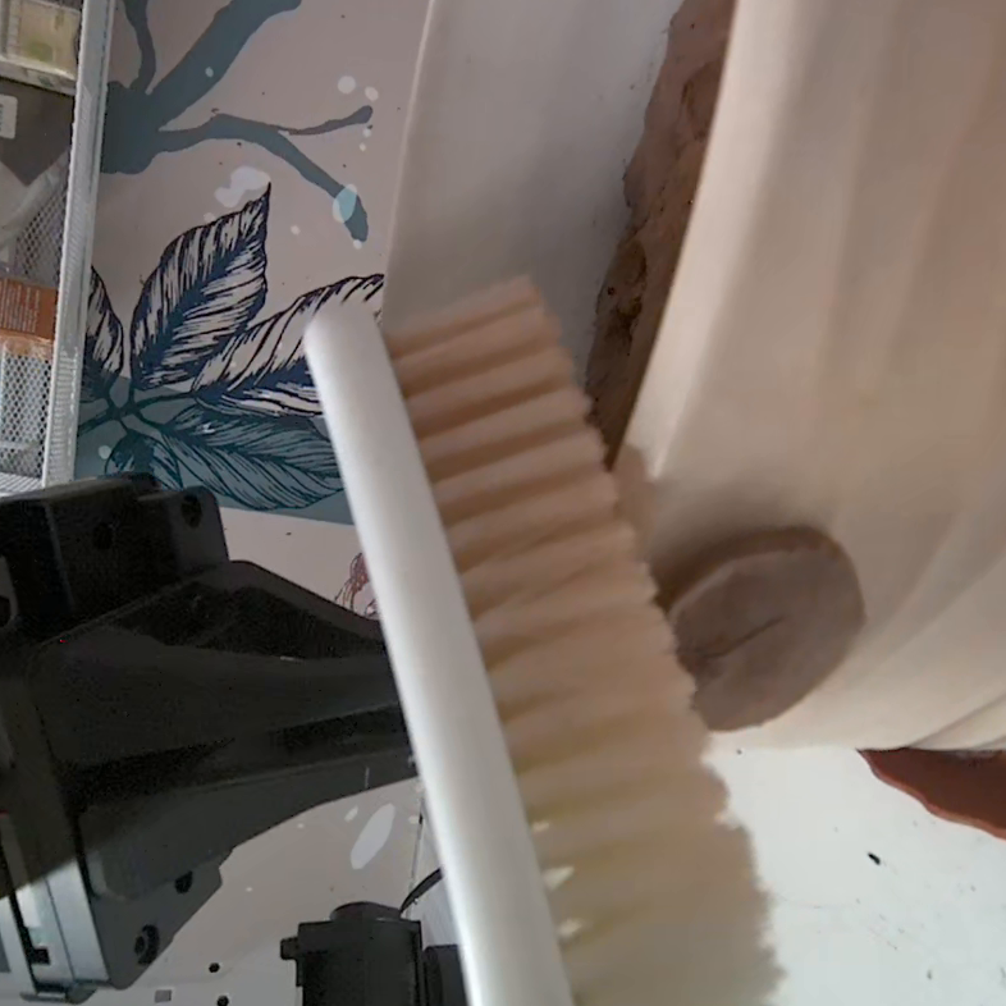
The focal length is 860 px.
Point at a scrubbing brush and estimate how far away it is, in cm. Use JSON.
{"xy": [603, 895], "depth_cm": 8.8}
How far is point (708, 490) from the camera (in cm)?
10.4
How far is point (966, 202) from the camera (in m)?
0.090
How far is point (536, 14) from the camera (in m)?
0.247
